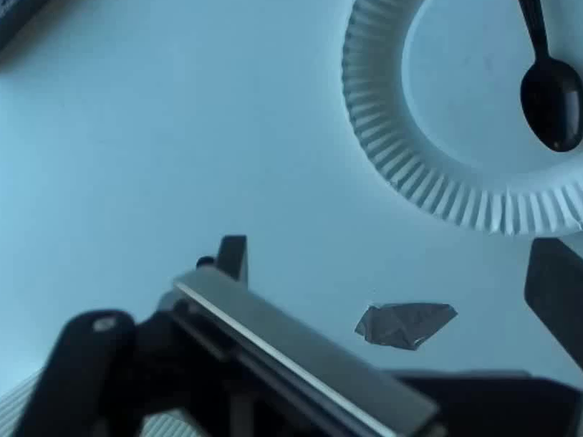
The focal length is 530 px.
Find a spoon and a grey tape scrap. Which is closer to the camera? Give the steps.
Spoon: pixel (555, 104), depth ~ 32.0 cm
Grey tape scrap: pixel (406, 324), depth ~ 39.1 cm
Compare the depths: 32.0 < 39.1
Closer to the camera: spoon
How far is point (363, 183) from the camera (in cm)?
37.6
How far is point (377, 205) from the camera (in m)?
0.38
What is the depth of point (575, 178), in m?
0.34
